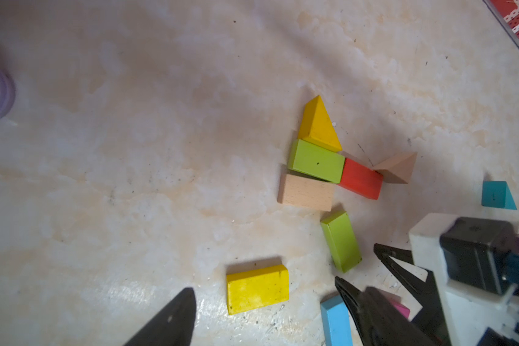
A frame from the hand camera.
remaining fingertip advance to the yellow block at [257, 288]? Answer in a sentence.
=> Counting only the direction the gripper points, the yellow block at [257, 288] is ahead of the jaw tips by 2.8 in.
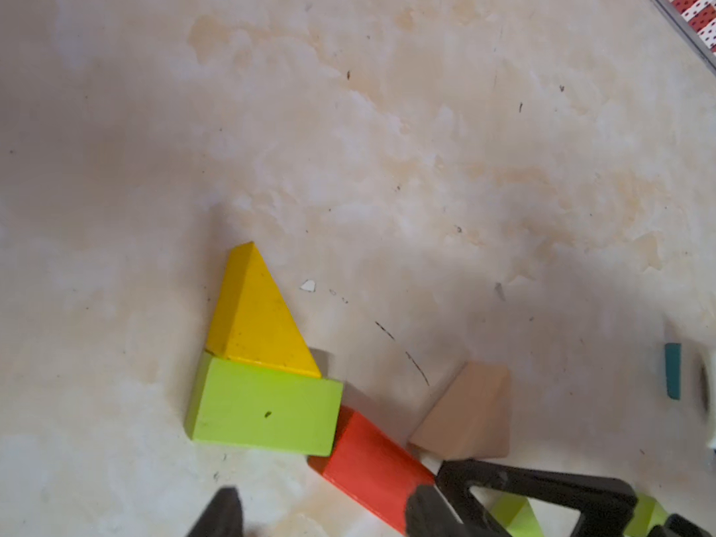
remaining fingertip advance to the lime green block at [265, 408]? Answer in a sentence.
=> Counting only the direction the gripper points, the lime green block at [265, 408] is ahead of the jaw tips by 2.8 in.
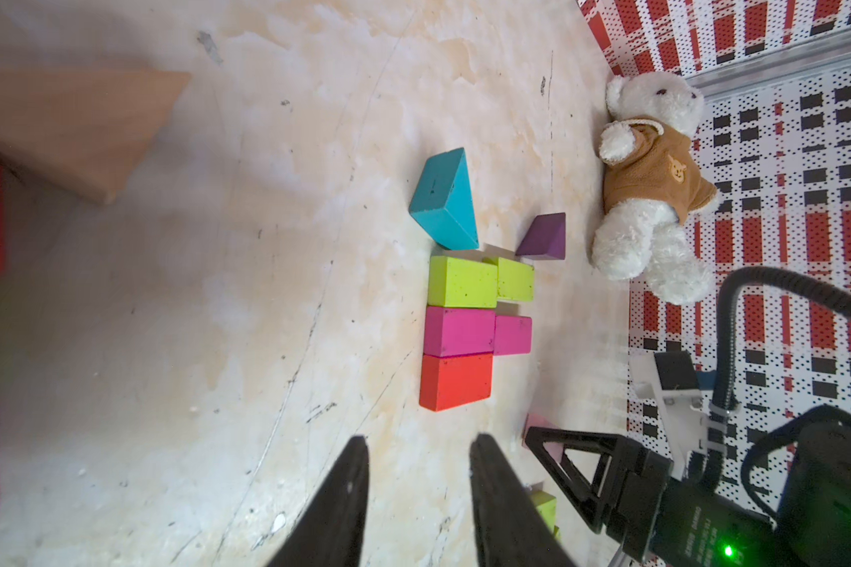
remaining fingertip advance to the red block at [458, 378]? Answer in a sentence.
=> Counting only the direction the gripper points, the red block at [458, 378] is ahead of the jaw tips by 3.9 in.
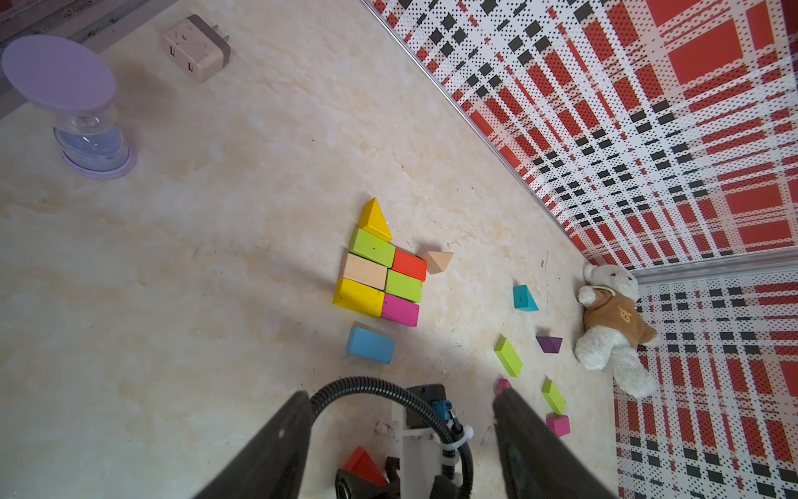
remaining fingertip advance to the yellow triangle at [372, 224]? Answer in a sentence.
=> Counting only the direction the gripper points, the yellow triangle at [372, 224] is ahead of the jaw tips by 10.6 in.
